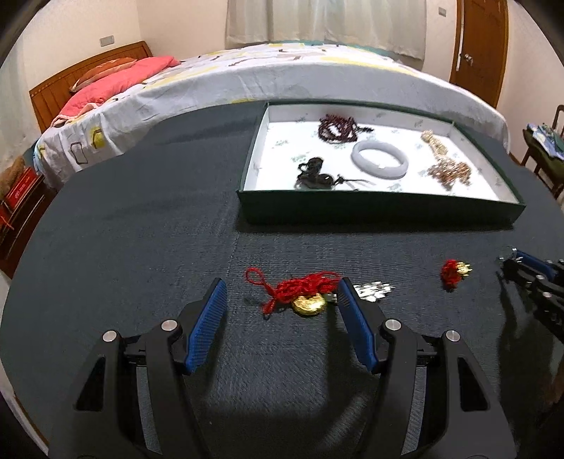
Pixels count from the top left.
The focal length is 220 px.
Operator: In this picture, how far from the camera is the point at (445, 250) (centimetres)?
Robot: 14.7 cm
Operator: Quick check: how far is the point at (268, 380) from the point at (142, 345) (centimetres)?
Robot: 7.3 cm
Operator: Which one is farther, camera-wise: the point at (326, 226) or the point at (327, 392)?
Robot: the point at (326, 226)
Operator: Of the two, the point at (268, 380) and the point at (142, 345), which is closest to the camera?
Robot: the point at (142, 345)
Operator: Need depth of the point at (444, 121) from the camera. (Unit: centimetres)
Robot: 26.4 cm
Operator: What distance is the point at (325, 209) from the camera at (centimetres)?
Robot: 15.8 cm
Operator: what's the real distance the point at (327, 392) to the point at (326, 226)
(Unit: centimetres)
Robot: 12.1 cm
